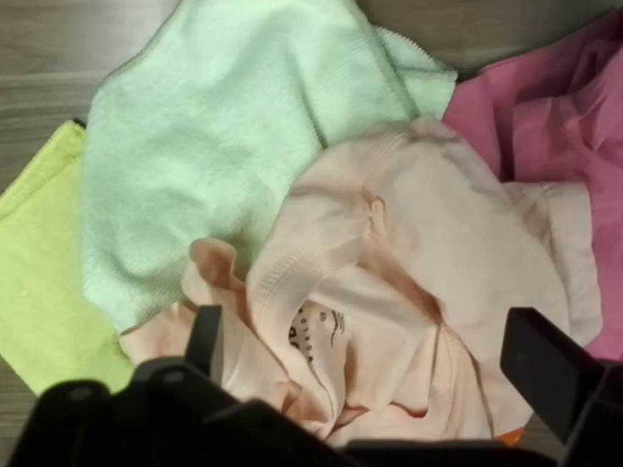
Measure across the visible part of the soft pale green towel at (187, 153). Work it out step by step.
Physical size ~ 18.9 cm
Edges: (83, 235), (363, 16)
Size in pixels = sqrt((363 - 83)**2 + (235 - 16)**2) = 355 px
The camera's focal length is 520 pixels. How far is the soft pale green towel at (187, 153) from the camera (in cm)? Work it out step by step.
Distance from the camera = focal length * physical size / size in pixels = 520 * 18.9 / 355 = 27.7 cm
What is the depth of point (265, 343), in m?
0.265
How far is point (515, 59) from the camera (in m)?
0.284
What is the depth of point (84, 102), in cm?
32.1
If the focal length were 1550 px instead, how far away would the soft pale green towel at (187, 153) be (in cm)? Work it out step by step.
Distance from the camera = focal length * physical size / size in pixels = 1550 * 18.9 / 355 = 82.5 cm
